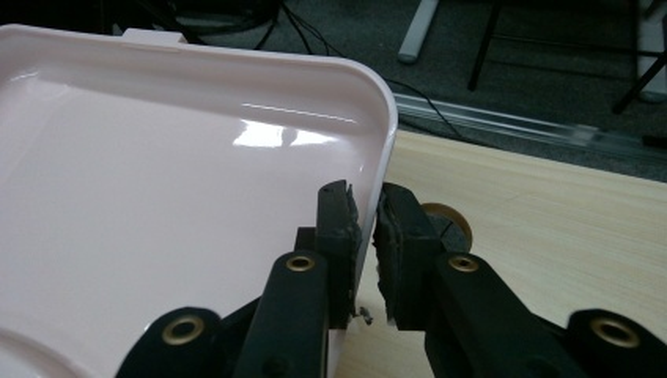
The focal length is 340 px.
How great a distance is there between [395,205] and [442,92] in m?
1.15

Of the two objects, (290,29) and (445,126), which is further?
(290,29)

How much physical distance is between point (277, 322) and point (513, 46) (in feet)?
4.68

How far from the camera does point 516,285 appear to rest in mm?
215

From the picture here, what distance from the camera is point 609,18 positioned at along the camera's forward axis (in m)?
1.23

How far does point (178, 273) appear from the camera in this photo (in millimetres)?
161

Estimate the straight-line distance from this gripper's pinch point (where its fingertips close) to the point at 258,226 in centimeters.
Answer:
6.9

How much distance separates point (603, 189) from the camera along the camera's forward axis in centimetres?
24.1

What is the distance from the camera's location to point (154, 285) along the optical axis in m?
0.16

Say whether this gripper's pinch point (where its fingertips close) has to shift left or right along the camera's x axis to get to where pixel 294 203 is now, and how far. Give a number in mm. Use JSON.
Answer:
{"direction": "left", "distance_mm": 27}

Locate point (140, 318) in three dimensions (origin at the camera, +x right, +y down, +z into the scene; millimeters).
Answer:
(-86, 58, 152)

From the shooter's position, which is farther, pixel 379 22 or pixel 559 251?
pixel 379 22

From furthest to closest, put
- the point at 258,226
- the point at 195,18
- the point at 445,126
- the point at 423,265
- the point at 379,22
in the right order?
the point at 195,18
the point at 379,22
the point at 445,126
the point at 258,226
the point at 423,265

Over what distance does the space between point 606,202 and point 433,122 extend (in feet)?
2.88

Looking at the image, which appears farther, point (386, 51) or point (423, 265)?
point (386, 51)

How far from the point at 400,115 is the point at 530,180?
887 mm

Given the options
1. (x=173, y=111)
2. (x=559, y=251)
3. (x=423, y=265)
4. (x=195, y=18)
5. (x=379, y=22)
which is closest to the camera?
(x=423, y=265)

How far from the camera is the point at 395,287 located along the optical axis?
0.256 feet

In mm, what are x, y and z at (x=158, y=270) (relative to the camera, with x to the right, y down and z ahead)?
(-84, 39, 163)

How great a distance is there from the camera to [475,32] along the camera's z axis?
50.03 inches

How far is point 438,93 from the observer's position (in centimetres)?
114.0

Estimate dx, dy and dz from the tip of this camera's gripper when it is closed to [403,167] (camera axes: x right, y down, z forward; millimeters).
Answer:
(47, -23, 158)

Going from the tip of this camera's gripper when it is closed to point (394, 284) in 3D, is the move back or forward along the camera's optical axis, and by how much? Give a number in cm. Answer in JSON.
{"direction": "back", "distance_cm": 3.4}

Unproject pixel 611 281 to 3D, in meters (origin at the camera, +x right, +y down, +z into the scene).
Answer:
(0.172, 0.057, 0.210)

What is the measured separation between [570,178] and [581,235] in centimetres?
4.5

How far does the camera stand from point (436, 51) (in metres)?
1.25

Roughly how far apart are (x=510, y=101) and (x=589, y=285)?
102.4cm
